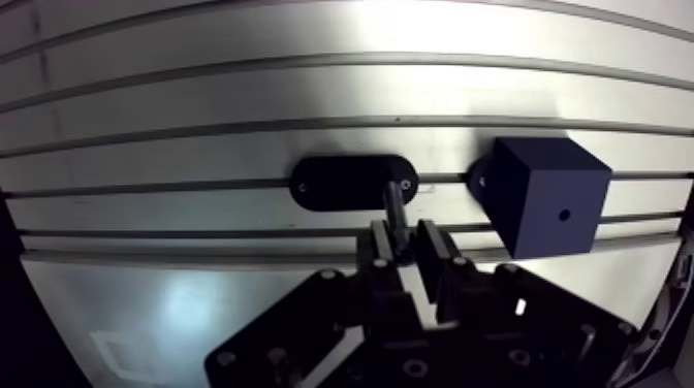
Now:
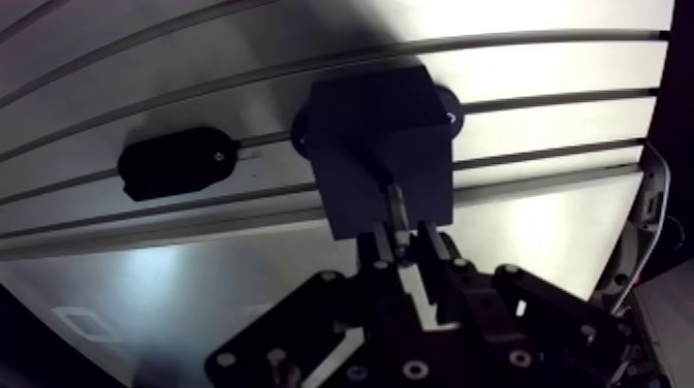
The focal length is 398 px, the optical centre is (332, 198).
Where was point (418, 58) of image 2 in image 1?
[567, 132]
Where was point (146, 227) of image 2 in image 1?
[275, 251]
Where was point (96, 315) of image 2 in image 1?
[150, 347]
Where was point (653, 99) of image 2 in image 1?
[690, 181]
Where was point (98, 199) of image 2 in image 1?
[233, 211]
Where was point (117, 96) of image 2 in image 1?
[318, 106]
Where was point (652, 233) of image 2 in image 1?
[683, 290]
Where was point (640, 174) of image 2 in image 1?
[679, 240]
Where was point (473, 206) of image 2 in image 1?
[571, 258]
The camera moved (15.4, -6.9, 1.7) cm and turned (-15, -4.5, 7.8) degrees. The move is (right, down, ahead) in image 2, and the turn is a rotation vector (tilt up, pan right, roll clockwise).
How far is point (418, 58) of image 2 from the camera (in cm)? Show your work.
Match in image 1: (567, 132)
Lens distortion: too large to triangulate
Depth ≈ 23.5 cm
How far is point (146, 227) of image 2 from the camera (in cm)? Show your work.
Match in image 1: (275, 251)
Lens distortion: too large to triangulate
Depth ≈ 34.6 cm
